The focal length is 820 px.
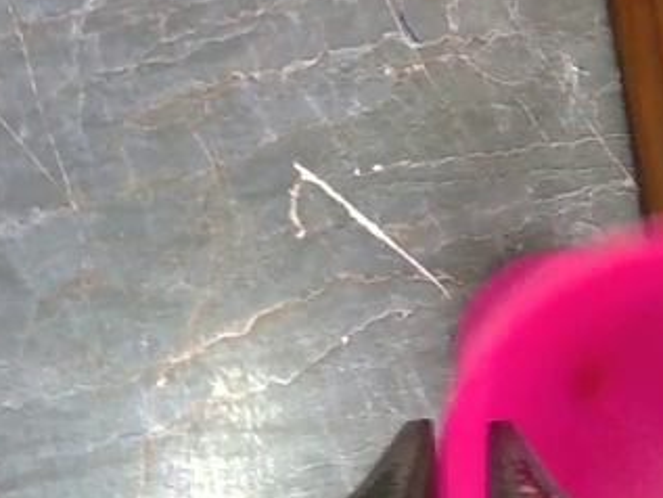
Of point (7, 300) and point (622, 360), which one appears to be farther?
point (7, 300)

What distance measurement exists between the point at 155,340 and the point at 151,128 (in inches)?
2.81

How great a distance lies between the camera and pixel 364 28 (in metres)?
0.293

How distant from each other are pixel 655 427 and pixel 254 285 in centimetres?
16.4

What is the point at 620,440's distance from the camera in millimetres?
157

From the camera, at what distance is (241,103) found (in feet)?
0.963

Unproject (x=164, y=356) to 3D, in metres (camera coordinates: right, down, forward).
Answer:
(-0.056, 0.037, 0.289)

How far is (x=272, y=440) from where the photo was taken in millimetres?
284

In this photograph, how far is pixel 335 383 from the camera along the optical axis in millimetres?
285

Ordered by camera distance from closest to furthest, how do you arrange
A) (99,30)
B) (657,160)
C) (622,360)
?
(622,360) < (657,160) < (99,30)

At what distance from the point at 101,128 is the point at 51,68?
0.026 m

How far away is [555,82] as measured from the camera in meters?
0.288

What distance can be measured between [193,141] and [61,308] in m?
0.072

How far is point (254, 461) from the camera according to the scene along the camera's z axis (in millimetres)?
284

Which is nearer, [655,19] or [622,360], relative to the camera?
[622,360]

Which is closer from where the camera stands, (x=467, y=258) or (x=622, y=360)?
(x=622, y=360)

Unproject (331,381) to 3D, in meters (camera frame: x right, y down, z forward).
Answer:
(0.000, 0.046, 0.285)

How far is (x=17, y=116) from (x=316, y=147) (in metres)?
0.099

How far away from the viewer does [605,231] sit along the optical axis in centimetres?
28.3

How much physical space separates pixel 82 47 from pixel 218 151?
56mm

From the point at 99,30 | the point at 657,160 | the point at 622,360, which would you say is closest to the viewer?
the point at 622,360

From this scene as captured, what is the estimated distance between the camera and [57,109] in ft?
0.974

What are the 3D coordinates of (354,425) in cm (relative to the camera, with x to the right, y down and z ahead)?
(0.8, 6.2, 28.3)
